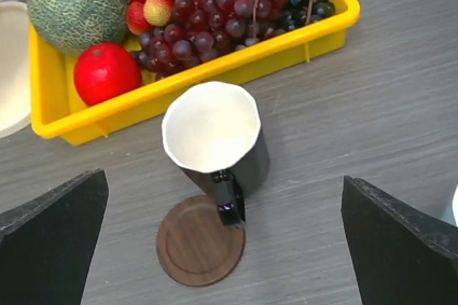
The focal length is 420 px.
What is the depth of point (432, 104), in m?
0.431
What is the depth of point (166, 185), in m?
0.454
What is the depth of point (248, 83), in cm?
49.1
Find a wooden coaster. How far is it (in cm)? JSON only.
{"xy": [199, 251], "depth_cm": 40.5}
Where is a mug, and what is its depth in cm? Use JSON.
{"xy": [213, 140], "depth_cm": 35.6}
